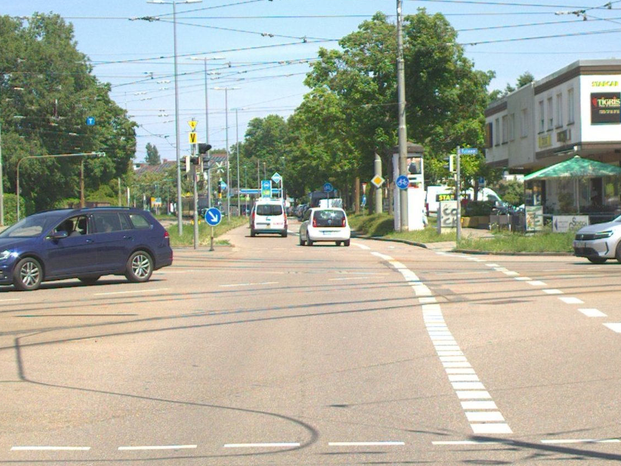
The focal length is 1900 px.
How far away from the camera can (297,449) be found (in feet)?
38.7

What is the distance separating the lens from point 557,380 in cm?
1581

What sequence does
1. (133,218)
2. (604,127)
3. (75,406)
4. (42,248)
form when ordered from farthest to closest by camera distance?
1. (604,127)
2. (133,218)
3. (42,248)
4. (75,406)

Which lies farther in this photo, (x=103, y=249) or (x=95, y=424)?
(x=103, y=249)

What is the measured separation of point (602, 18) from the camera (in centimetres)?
3998

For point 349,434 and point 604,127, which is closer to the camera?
point 349,434

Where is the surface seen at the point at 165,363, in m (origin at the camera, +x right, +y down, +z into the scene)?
(-1.37, 1.22, 17.93)

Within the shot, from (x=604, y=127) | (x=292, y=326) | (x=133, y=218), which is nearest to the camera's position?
(x=292, y=326)

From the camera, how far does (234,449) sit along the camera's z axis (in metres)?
11.8

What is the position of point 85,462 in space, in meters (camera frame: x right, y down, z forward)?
(-1.35, 1.36, 11.35)

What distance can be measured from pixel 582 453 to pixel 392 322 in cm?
1216

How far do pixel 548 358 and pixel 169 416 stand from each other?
18.4ft

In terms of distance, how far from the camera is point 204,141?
65.4 metres

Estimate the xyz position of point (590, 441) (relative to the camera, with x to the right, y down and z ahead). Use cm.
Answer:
(178, 132, 1205)

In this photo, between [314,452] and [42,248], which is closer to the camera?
[314,452]

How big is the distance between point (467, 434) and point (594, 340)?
8.09 metres

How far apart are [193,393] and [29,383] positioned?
5.44 feet

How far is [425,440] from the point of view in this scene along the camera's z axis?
12.2m

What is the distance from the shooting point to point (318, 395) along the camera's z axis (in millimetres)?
14912

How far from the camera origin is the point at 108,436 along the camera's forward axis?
40.9 ft

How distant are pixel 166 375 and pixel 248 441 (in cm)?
454

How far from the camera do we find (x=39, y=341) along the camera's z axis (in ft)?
68.4

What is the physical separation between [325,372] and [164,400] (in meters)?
2.43
